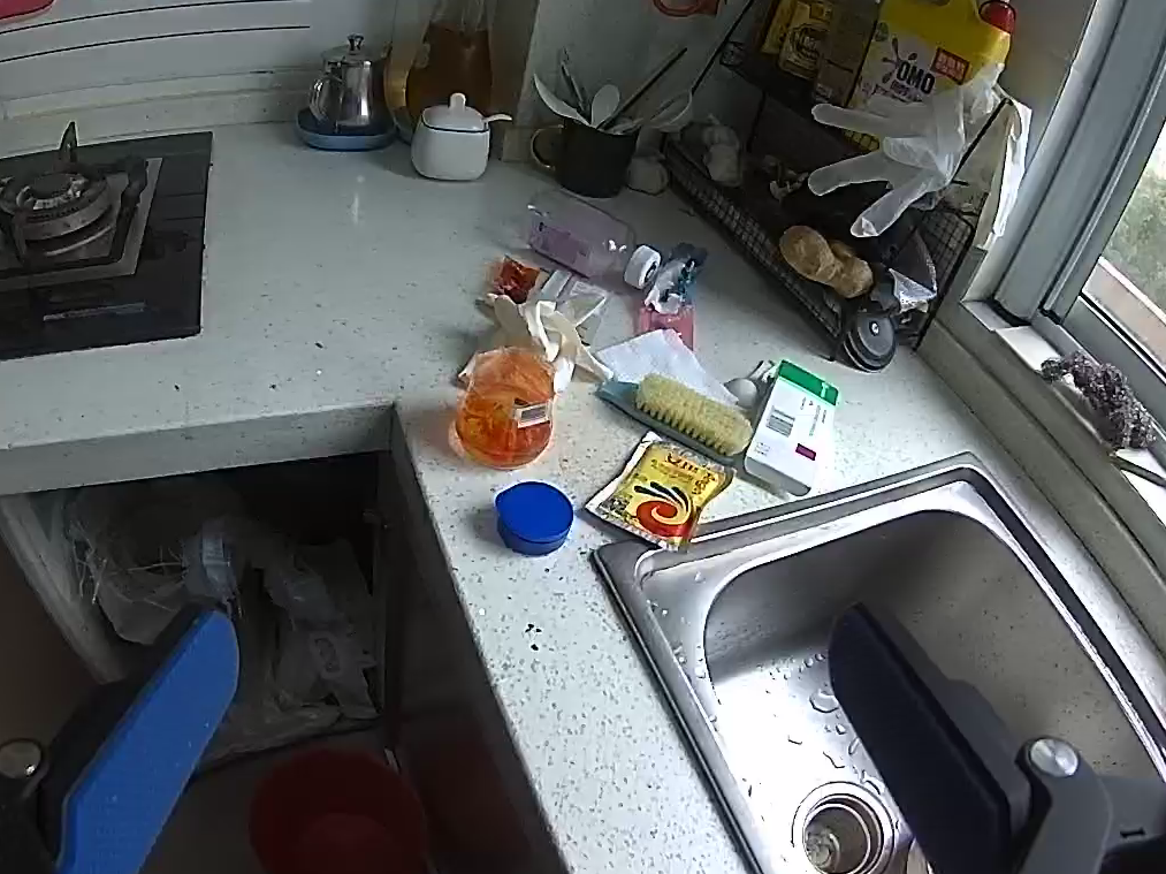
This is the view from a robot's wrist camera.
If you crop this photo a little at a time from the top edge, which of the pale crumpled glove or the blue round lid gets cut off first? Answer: the pale crumpled glove
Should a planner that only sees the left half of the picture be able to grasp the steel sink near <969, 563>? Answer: no
